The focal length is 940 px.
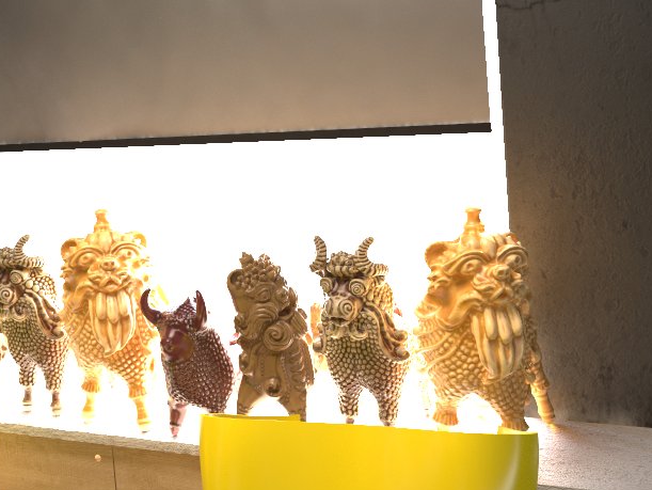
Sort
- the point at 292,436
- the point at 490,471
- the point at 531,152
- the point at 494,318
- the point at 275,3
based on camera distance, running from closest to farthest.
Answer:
the point at 490,471 < the point at 292,436 < the point at 494,318 < the point at 531,152 < the point at 275,3

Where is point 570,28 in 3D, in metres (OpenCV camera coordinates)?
(0.65, -0.57, 2.49)

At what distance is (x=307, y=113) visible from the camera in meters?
3.04

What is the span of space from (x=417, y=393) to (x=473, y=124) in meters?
0.80

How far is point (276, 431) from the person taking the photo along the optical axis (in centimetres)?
182

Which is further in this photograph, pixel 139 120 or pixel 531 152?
pixel 139 120

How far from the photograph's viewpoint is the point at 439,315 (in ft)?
7.51

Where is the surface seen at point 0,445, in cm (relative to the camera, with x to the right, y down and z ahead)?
(-102, 62, 298)

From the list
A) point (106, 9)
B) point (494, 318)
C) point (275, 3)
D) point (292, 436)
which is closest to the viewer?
point (292, 436)

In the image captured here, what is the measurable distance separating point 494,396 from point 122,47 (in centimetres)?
177

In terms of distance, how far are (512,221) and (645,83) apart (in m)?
0.50

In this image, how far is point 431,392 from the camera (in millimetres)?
2882

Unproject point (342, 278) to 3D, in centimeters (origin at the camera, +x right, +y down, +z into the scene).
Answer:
(4, 8, 241)

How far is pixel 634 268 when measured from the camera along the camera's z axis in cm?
256

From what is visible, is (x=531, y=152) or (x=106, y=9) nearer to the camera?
(x=531, y=152)

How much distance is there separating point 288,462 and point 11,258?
1.34m

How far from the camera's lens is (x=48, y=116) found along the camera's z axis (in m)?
3.41

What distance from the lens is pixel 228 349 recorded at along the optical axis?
9.25 ft

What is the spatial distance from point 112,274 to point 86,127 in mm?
951

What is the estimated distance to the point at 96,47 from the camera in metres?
3.25

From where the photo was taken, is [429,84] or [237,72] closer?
[429,84]

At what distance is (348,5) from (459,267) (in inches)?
42.4

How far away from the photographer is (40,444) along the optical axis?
2.92 meters
